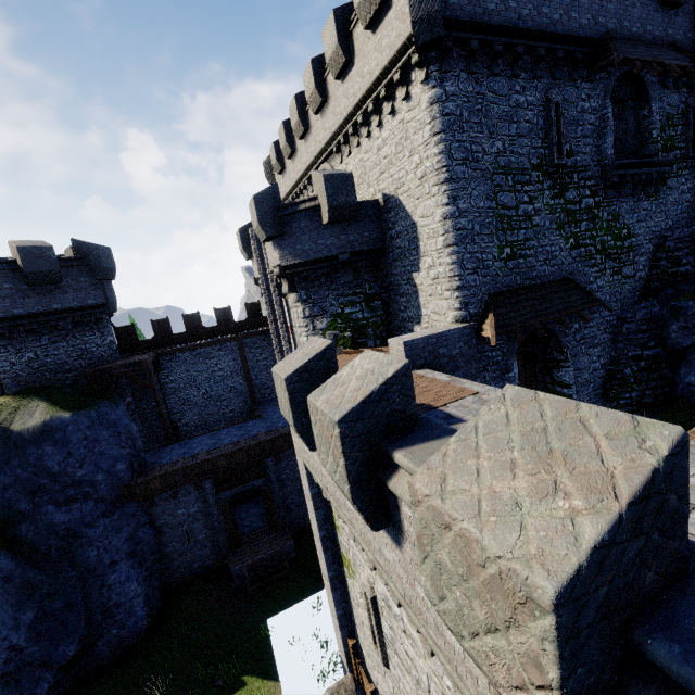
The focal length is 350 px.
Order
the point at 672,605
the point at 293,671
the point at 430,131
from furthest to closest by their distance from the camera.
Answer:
the point at 293,671 > the point at 430,131 > the point at 672,605

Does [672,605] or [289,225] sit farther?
[289,225]

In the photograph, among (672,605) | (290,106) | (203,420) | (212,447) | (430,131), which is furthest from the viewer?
(203,420)

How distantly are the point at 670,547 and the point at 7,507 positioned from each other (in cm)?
2049

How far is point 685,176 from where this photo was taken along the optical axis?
16.8 meters

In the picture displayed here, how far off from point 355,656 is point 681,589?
12.9 metres

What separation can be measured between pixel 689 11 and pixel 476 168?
13.5 metres

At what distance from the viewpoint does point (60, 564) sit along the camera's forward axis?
14000mm

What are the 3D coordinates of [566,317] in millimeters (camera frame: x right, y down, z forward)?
(9121, -1245, 14484)

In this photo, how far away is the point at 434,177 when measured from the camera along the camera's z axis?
11.9 metres

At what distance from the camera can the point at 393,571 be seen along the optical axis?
17.5ft

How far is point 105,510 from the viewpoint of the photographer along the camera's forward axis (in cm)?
1523

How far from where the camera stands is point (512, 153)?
40.9ft

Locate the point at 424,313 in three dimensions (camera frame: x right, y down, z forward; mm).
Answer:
(3150, -1407, 14297)

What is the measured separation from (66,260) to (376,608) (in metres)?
20.9

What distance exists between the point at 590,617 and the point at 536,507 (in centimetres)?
55

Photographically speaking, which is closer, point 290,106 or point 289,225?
point 289,225

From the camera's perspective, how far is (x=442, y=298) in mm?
13008

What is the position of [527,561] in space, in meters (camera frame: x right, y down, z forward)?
(1.00, 1.19, 1.93)

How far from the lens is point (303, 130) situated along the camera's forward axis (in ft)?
64.7

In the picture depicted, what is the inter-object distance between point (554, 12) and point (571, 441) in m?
16.6

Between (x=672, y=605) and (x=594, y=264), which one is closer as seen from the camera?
(x=672, y=605)

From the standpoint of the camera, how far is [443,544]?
2613 mm
